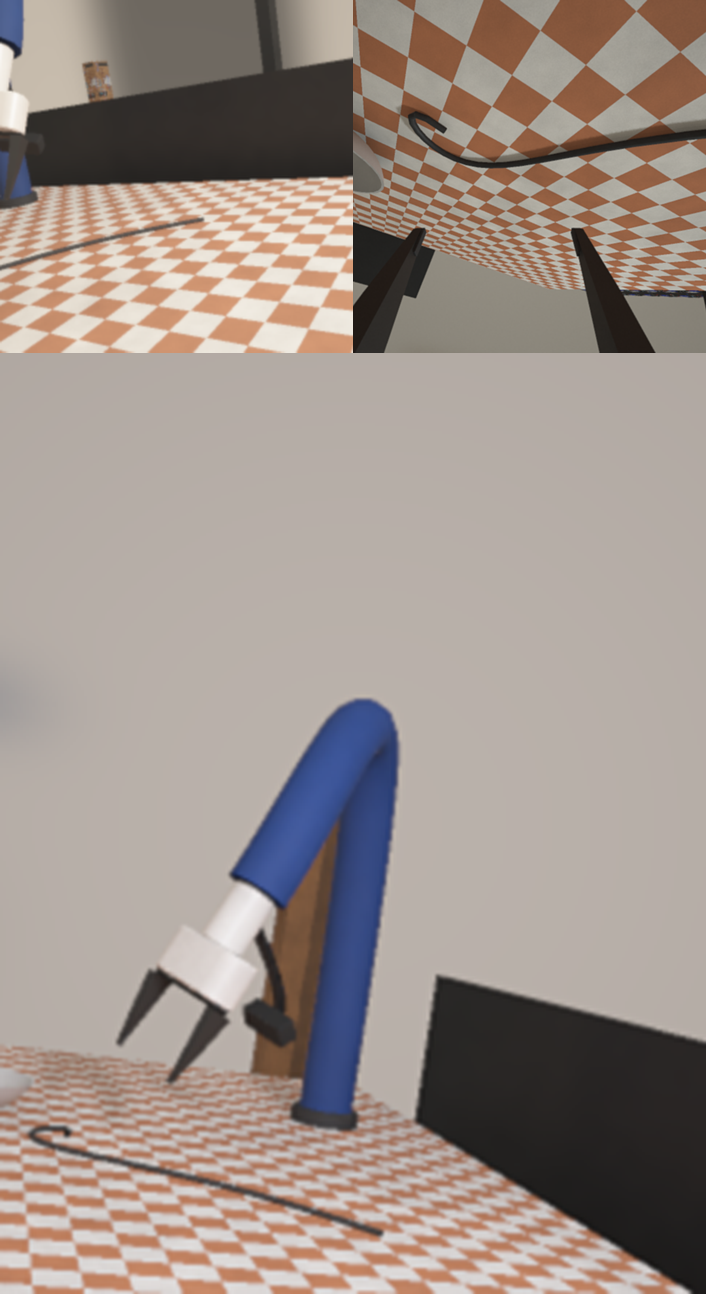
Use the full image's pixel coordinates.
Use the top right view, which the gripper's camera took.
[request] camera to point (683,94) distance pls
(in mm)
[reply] 145 millimeters
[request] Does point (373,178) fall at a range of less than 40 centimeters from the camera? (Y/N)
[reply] Y
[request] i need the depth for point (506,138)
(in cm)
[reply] 20.6 centimeters
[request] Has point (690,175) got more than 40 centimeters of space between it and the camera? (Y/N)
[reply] N
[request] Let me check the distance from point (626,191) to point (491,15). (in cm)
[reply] 19.7 centimeters
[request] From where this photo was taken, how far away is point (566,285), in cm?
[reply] 73.2 centimeters
